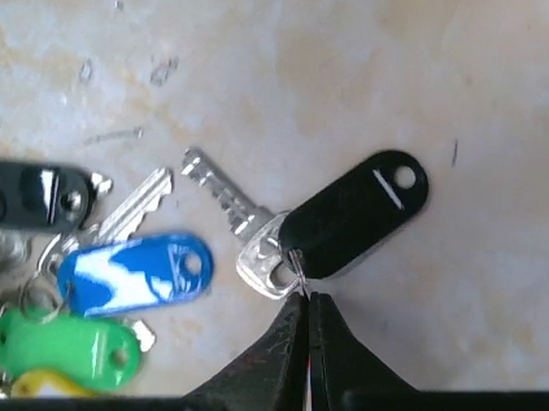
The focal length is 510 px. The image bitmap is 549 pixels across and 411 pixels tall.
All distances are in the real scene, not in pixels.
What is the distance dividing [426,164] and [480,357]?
0.06m

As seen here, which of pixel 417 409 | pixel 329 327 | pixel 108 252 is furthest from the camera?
pixel 108 252

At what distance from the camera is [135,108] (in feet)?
0.54

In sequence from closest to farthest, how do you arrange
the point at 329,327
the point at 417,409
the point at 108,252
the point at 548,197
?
the point at 417,409
the point at 329,327
the point at 548,197
the point at 108,252

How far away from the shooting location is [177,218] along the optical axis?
0.16 metres

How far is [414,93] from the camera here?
14.8 centimetres

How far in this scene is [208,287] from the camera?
15.9 cm

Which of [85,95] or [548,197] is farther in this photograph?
[85,95]

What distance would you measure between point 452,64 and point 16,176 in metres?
0.14

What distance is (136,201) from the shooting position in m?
0.16

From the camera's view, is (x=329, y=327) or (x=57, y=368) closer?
(x=329, y=327)

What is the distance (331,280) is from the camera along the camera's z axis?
0.15 metres

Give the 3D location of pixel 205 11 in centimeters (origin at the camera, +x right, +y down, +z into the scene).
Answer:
(-2.0, -5.9, 15.9)

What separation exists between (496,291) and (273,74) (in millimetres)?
93

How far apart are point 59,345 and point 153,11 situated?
10.8cm

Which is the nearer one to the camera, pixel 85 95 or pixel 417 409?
pixel 417 409

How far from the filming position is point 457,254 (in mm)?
145

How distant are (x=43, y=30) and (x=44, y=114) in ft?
0.09

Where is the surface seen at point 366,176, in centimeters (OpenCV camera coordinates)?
(2.7, -0.8, 14.7)

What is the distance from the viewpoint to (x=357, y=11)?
5.93 inches

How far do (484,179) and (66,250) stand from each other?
0.13 metres

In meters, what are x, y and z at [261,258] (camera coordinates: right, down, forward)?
(-0.004, 0.016, 0.156)

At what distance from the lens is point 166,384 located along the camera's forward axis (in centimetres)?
16.2
